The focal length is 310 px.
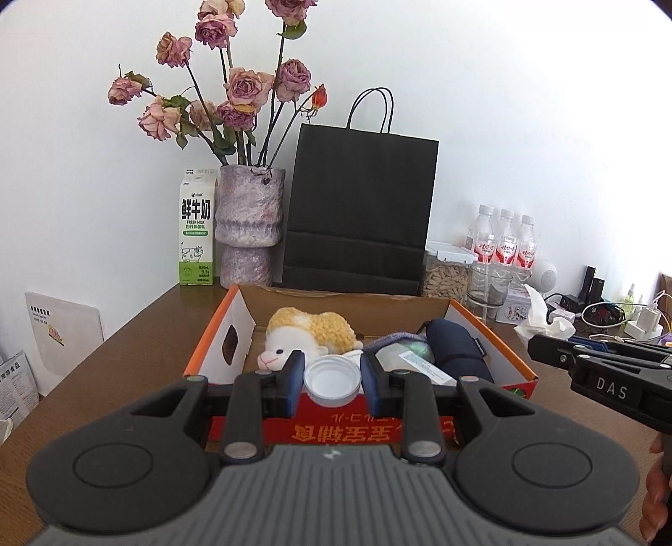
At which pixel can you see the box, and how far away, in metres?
[510,361], 0.300 metres

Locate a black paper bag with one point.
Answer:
(361, 210)

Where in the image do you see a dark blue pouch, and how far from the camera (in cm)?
(456, 351), 31.6 cm

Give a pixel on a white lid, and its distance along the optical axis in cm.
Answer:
(333, 380), 13.6 cm

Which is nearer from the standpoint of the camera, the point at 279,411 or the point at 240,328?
the point at 279,411

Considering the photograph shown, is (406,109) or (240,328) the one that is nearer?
(240,328)

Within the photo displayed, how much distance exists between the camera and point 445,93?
0.562 meters

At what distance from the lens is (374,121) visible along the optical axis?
586mm

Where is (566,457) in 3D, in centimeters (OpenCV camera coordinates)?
(5.0, 3.8, 4.5)

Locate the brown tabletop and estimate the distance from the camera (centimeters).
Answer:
(139, 353), 34.3 centimeters

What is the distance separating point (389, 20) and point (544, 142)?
46.4 centimetres

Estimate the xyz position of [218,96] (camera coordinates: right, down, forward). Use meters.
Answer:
(-0.249, -0.400, 0.562)

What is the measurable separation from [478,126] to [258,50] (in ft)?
1.677

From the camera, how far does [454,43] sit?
1.708 feet

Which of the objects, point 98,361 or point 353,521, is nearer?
point 353,521

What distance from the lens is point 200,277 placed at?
59.2 centimetres

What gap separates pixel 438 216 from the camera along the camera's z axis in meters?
0.647

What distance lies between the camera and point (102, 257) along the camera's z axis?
0.671m

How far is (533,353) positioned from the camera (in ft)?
0.597

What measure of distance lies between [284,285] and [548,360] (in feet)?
1.545

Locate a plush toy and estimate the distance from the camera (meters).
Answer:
(309,336), 0.317 meters

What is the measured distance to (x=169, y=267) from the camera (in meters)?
0.680

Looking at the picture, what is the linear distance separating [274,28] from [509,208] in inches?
26.58
